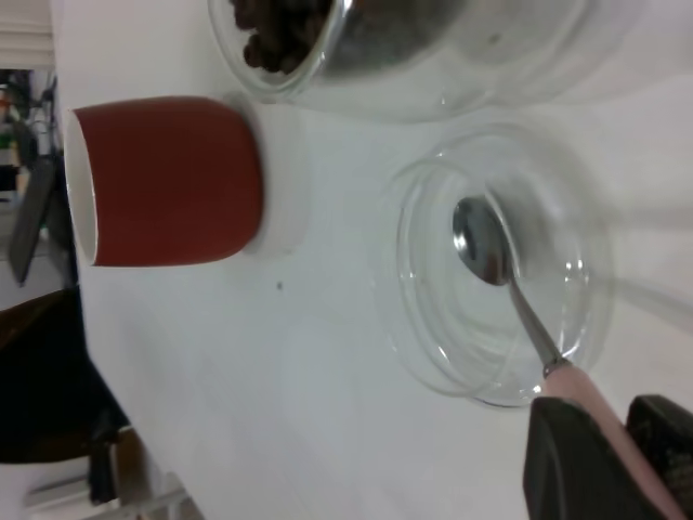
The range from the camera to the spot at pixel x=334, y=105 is 29 cm.
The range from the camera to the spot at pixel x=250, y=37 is 16 cm.
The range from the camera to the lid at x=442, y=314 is 24 cm.
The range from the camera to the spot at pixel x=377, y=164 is 26 cm.
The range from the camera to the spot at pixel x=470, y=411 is 24 cm.
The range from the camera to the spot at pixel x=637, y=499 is 9 cm.
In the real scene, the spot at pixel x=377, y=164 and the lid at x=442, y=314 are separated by 7 cm, point to point.
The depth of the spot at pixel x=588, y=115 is 18 cm.
